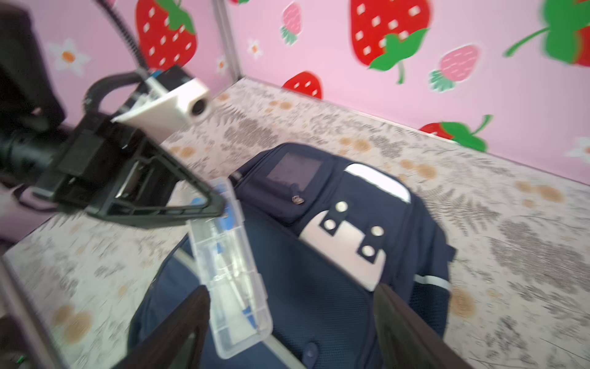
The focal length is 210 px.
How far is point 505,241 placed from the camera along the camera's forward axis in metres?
0.350

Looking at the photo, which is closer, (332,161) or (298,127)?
(332,161)

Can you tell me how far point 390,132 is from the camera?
1.729 feet

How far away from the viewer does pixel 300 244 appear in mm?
270

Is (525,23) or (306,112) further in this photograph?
(306,112)

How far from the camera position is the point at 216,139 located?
1.814 feet

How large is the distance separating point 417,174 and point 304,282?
13.67 inches

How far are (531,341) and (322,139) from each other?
457 millimetres

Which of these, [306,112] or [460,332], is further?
[306,112]

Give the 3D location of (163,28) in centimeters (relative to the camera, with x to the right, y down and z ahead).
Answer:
(-33.4, -37.0, 53.9)

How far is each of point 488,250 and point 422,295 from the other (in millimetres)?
179

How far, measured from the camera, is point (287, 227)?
299 millimetres

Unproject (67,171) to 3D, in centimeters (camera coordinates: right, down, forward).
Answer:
(-14.1, -0.5, 13.0)

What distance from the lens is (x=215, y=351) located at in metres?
0.203

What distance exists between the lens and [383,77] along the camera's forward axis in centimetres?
52.0

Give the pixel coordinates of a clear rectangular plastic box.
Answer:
(230, 274)

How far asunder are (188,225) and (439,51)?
549 mm

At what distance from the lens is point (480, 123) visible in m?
0.464
